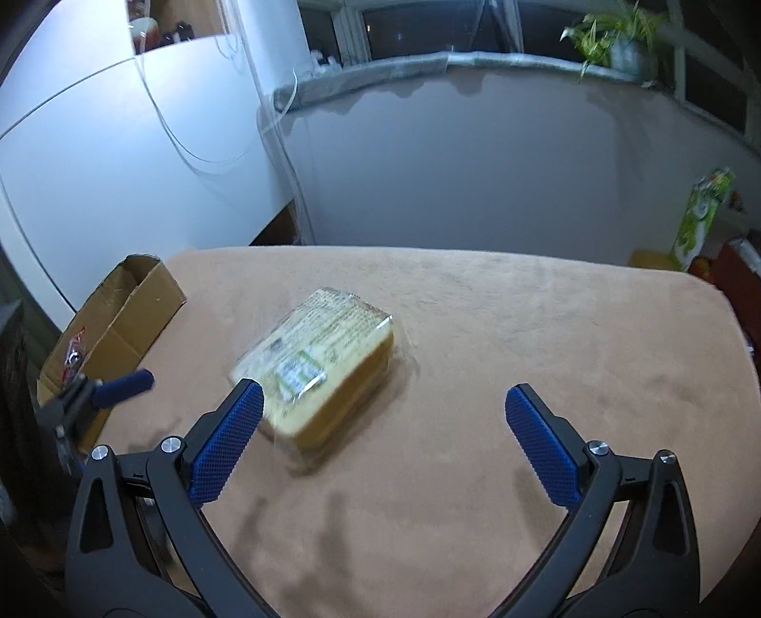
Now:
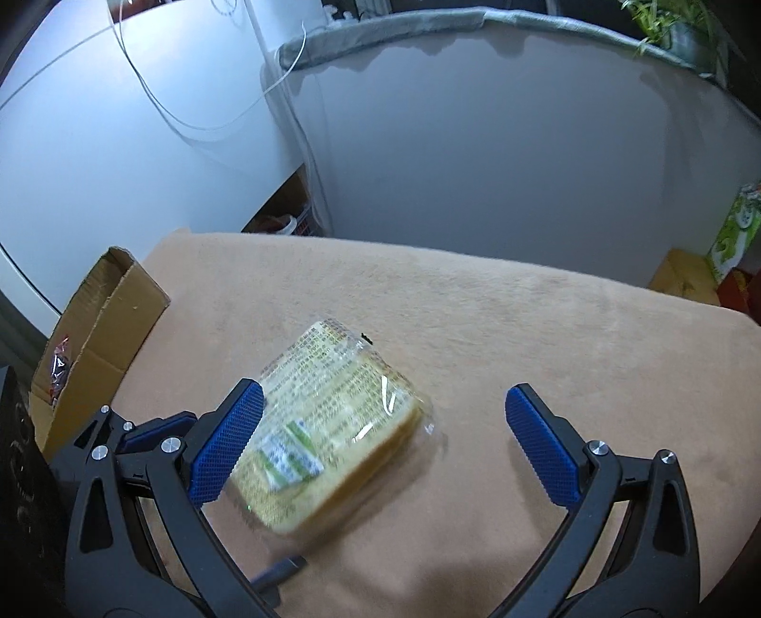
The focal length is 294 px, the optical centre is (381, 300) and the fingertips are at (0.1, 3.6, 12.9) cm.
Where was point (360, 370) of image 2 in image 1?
[351, 308]
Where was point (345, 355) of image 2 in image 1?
[340, 303]
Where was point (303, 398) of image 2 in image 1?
[310, 332]
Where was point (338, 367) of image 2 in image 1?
[336, 310]
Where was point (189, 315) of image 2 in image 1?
[203, 306]
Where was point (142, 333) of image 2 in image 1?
[161, 323]
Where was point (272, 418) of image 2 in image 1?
[286, 350]
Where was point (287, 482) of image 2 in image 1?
[297, 392]
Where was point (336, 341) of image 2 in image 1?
[333, 296]
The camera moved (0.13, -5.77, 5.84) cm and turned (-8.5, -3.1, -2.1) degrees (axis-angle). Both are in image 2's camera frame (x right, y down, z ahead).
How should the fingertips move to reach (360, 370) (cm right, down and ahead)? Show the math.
In image 1: (351, 308)
Lens distortion: small
With the camera's turn undone = (351, 308) rotated by (8.5, 3.1, 2.1) degrees = (367, 263)
Parallax in y = 263 - 370 = -107 px
Pixels from centre = 263 - 300 = -37 px
Depth = (focal length × move down - pixels from centre × move ahead) / parallax = (294 × (-5.77) - (-37) × 5.84) / (-107) = (-1696.38 - (-216.08)) / (-107) = -1480.3 / (-107) = 13.8 cm
Right of the camera = (x - centre x) × depth / focal length = (360 - 381) × 13.8 / 294 = -1.0 cm
Down from the camera = (y - centre y) × depth / focal length = (370 - 300) × 13.8 / 294 = 3.3 cm
From the fingertips = (right, down, depth) - fingertips = (-1.0, 3.3, 13.8) - (0.1, 3.6, 12.9) = (-1.1, -0.3, 0.9) cm
If I closed now, would that point be between the fingertips? maybe
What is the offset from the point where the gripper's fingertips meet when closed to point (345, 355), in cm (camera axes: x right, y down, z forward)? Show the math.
In image 1: (340, 303)
Lens distortion: small
With the camera's turn undone = (340, 303) rotated by (8.5, 3.1, 2.1) degrees = (357, 258)
Parallax in y = 258 - 355 = -97 px
Pixels from centre = 258 - 300 = -42 px
Depth = (focal length × move down - pixels from centre × move ahead) / parallax = (294 × (-5.77) - (-42) × 5.84) / (-97) = (-1696.38 - (-245.28)) / (-97) = -1451.1 / (-97) = 15.0 cm
Right of the camera = (x - centre x) × depth / focal length = (345 - 381) × 15.0 / 294 = -1.8 cm
Down from the camera = (y - centre y) × depth / focal length = (355 - 300) × 15.0 / 294 = 2.8 cm
From the fingertips = (right, down, depth) - fingertips = (-1.8, 2.8, 15.0) - (0.1, 3.6, 12.9) = (-1.9, -0.8, 2.1) cm
If I closed now, would that point be between the fingertips? no
